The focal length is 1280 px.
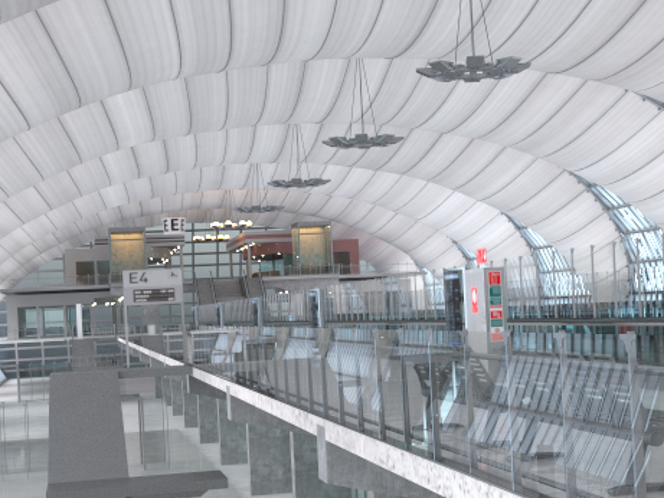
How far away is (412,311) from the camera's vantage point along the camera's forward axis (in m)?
35.4

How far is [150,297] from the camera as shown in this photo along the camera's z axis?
34421 millimetres

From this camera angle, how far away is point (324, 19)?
48.9 m

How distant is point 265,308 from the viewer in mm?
64220

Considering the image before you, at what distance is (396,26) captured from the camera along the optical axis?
5028 cm

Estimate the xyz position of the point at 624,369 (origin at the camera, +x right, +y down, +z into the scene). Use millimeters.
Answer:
(1497, 616, 6448)

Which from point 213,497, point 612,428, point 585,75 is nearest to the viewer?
point 612,428

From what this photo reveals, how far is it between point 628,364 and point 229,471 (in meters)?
46.9

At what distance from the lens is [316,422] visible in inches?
610

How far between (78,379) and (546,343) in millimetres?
25988

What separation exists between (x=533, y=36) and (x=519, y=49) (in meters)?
1.53

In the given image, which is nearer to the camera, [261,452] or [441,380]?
[441,380]

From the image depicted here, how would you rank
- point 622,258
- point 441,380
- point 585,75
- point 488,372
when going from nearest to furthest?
point 488,372 < point 441,380 < point 622,258 < point 585,75

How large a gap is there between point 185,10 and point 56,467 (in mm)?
22662

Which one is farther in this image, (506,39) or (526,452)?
(506,39)

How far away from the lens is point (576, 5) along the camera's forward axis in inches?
1943

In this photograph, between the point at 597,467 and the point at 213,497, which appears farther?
the point at 213,497

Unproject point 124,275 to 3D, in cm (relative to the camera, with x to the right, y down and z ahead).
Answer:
(-549, 72, 3434)

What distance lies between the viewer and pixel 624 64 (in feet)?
176

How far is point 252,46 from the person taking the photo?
164ft

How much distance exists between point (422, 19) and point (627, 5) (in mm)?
7948

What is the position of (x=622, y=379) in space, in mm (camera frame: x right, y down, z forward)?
(1496, 670, 6472)

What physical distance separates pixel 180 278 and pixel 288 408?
17428mm
